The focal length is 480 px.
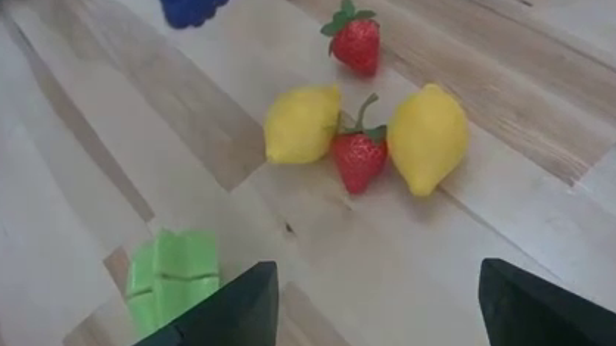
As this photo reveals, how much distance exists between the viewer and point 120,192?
0.335 meters

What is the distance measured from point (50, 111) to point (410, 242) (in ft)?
1.037

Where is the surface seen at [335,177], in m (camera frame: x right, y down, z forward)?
(0.017, 0.003, 0.289)

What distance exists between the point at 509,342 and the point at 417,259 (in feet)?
0.532

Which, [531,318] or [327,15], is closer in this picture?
[531,318]

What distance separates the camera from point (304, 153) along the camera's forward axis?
27.5 centimetres

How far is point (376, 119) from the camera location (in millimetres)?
302

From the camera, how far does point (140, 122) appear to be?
0.364m

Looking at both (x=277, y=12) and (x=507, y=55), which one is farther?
(x=277, y=12)

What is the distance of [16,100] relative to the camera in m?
0.425

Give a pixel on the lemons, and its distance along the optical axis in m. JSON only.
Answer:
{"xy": [429, 137], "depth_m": 0.241}

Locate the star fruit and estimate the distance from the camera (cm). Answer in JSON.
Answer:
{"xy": [173, 277], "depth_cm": 24.2}

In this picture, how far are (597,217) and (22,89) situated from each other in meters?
0.450

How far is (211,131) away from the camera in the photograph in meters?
0.339

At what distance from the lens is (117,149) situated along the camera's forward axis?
0.358m

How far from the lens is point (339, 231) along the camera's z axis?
270 mm

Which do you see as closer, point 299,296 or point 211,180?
point 299,296

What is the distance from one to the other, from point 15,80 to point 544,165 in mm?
437

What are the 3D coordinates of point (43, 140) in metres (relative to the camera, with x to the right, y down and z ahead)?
(-0.206, -0.025, 0.387)
